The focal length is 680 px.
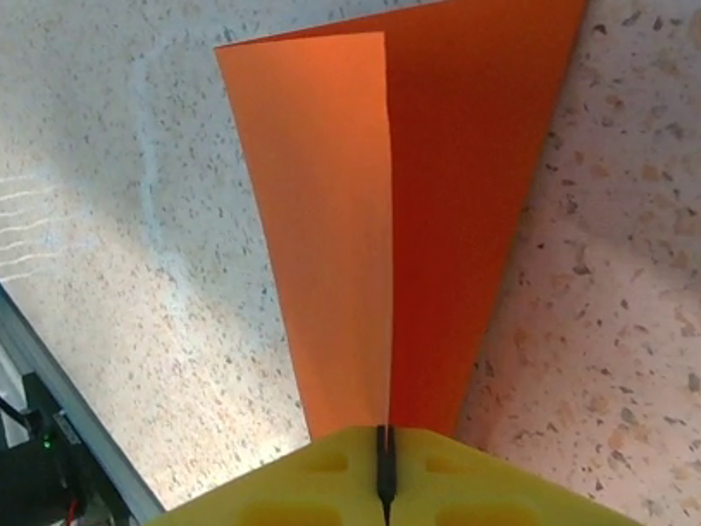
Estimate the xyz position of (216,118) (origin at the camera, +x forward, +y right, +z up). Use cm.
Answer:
(21.7, -4.3, 4.7)

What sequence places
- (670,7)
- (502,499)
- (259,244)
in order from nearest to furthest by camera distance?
(502,499) → (670,7) → (259,244)

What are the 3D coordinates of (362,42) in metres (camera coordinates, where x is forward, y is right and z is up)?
(0.107, 0.002, 0.036)

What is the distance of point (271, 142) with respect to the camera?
0.147 metres

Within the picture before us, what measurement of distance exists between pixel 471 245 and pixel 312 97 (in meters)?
0.040

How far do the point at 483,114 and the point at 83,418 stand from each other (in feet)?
1.454

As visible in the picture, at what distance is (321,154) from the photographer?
0.131 m

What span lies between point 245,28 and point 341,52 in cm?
8.9

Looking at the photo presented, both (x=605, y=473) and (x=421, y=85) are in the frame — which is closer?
(x=421, y=85)

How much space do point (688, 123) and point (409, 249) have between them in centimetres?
5.0

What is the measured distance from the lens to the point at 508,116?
112 millimetres

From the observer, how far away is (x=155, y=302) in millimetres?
305

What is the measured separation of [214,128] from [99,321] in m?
0.208

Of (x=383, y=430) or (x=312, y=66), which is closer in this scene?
(x=383, y=430)

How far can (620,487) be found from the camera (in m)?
0.129

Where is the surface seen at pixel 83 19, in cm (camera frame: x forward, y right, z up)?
(29.0, -11.6, 10.6)

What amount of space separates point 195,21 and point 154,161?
0.236 ft

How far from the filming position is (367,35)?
0.105m

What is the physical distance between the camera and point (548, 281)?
12.9cm

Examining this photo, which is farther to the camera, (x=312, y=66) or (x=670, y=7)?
(x=312, y=66)

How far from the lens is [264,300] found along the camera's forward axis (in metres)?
0.223

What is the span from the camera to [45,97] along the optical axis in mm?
363

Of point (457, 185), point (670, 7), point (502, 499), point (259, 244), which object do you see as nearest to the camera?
point (502, 499)
